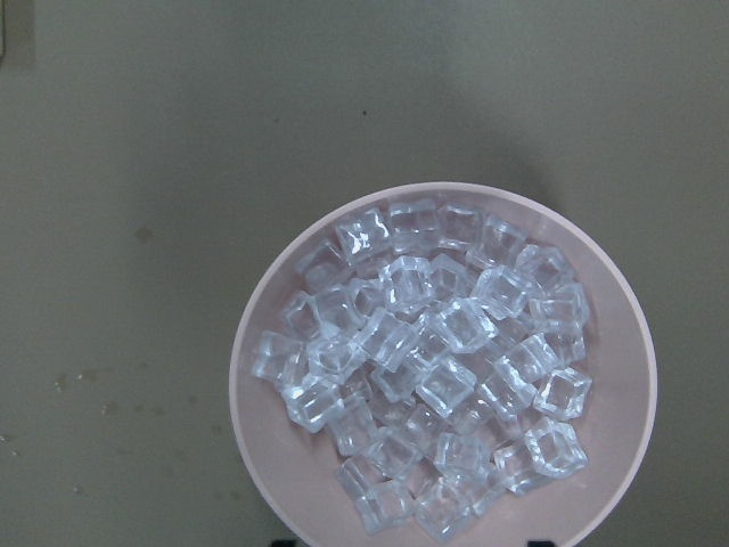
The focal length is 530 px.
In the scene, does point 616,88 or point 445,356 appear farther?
point 616,88

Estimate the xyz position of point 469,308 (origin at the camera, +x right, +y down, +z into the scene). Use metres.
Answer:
(0.054, 0.019, 0.273)

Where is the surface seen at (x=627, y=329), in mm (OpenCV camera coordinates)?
(125, 28, 251)

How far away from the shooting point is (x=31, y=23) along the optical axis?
1.071 feet

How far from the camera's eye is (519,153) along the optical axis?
1.060 feet

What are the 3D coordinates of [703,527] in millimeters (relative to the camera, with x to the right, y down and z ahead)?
(227, 172, 352)

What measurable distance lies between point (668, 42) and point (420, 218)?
0.634 feet

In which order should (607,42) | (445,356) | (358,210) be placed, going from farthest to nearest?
(607,42) > (445,356) > (358,210)

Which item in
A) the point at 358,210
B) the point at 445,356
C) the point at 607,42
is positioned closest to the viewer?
the point at 358,210

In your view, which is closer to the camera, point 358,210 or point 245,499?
point 358,210

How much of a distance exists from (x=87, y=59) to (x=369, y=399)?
10.68 inches

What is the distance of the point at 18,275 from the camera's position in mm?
352

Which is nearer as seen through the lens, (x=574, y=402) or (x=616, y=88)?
(x=574, y=402)

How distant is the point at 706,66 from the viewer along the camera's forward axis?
310mm

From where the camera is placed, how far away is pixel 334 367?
28.0 centimetres

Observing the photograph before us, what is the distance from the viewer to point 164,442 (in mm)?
364

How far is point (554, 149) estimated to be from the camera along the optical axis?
322mm

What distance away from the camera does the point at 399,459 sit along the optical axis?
0.965 feet

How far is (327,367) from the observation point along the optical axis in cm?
28.0

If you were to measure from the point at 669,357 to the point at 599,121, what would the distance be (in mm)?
156

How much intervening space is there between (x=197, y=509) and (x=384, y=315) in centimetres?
21.4

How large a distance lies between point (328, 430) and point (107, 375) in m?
0.169

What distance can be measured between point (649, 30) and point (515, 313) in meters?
0.190
